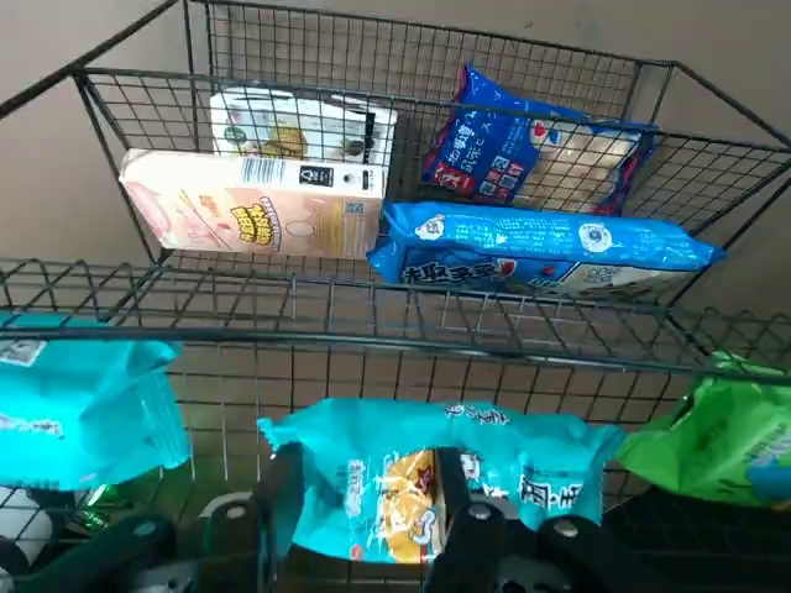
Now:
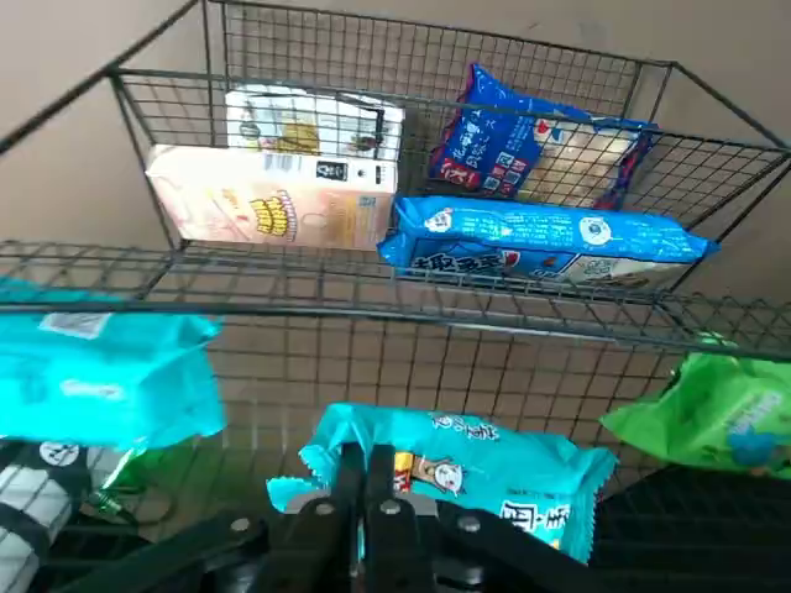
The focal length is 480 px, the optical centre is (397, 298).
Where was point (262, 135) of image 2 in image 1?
[248, 139]
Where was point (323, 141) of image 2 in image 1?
[310, 145]
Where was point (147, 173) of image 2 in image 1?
[121, 179]
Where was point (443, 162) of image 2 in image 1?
[436, 167]
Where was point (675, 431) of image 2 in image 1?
[688, 463]
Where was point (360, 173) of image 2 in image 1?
[346, 178]
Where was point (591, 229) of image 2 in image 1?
[591, 235]
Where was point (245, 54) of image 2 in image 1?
[230, 56]
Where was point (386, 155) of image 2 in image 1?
[376, 159]
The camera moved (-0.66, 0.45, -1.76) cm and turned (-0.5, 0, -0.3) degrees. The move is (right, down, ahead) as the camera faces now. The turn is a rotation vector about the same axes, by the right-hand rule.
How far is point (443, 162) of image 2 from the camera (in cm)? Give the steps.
Match in image 1: (436, 167)
Lens distortion: small
With the camera's turn undone = (436, 167) rotated by (0.5, 0, 0.3) degrees = (437, 163)
Disparity in x = 437 − 443 = -6 px, too small to triangulate
Estimated depth ≈ 46.2 cm
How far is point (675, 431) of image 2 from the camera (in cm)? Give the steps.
Match in image 1: (688, 463)
Lens distortion: small
With the camera's turn undone = (688, 463) rotated by (0.5, 0, 0.3) degrees = (686, 460)
Disparity in y = 460 − 431 = 29 px
Pixels from centre = 460 − 298 = 162 px
Depth = (focal length × move down − pixels from centre × move ahead) ÷ disparity = (480 × 0.45 − 162 × (-1.76)) ÷ 29 = (216 − (-285.12)) ÷ 29 = 501.12 ÷ 29 = 17.3 cm
